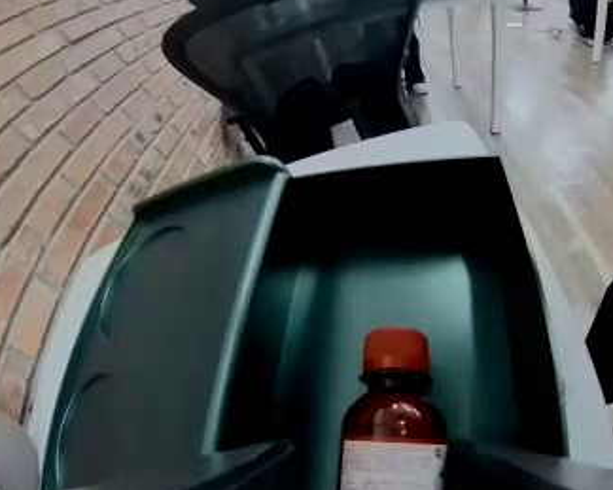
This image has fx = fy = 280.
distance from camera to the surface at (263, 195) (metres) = 0.166
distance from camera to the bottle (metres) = 0.051
